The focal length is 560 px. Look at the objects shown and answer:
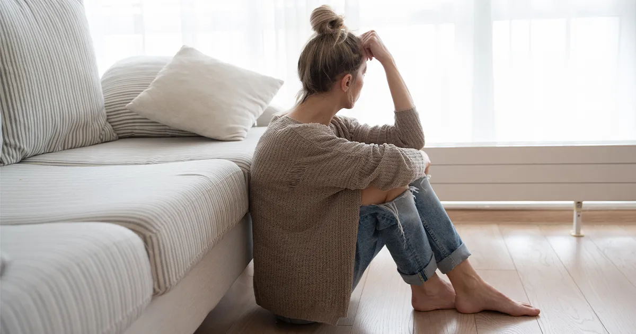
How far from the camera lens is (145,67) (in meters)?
2.12

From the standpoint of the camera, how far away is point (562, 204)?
102 inches

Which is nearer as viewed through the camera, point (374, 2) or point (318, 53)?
point (318, 53)

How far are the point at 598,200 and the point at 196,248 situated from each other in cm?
184

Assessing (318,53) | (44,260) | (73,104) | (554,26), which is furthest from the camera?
(554,26)

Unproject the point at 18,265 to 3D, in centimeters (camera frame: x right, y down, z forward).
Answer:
(-39, 13, 73)

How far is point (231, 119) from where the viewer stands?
1869 mm

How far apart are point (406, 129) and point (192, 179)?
63cm

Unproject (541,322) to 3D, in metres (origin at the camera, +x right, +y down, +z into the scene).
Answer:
(0.59, 0.41, 1.48)

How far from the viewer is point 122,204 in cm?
100

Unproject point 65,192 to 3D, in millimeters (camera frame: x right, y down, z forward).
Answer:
(-516, 53, 1145)

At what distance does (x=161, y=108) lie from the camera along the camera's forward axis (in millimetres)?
1872

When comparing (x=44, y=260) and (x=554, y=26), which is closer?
(x=44, y=260)

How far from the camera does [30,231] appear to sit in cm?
87

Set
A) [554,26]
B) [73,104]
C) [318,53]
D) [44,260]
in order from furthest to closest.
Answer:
1. [554,26]
2. [73,104]
3. [318,53]
4. [44,260]

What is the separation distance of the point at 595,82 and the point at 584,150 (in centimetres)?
37

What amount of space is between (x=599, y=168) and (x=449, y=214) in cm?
66

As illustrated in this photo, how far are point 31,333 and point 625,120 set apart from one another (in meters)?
2.51

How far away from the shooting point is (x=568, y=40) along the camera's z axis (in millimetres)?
2451

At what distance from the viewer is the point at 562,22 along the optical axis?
245 cm

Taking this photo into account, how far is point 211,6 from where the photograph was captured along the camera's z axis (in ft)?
8.71

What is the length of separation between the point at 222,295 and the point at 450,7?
5.75 feet

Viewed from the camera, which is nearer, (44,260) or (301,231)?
(44,260)
